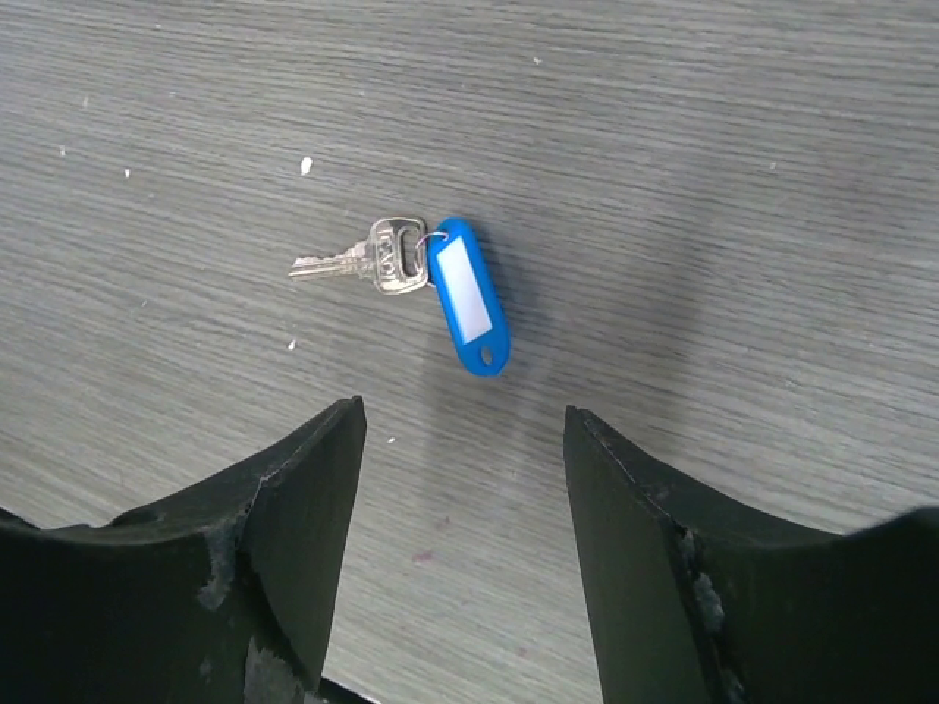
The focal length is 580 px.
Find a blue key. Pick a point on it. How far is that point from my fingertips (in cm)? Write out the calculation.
Where the fingertips would meet: pixel (460, 420), depth ≈ 14.9 cm
Blue key: pixel (474, 314), depth ≈ 16.3 cm
Forward = object depth − fingertip depth = 16.3 − 14.9 = 1.4 cm
Right of the fingertips ≈ 0.4 cm
Down from the fingertips ≈ -2.8 cm
Straight-line distance = √(forward² + right² + down²) = √(1.4² + 0.4² + (-2.8)²) = 3.2 cm
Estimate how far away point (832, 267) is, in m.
0.144
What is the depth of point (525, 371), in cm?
17.6
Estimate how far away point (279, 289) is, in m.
0.201
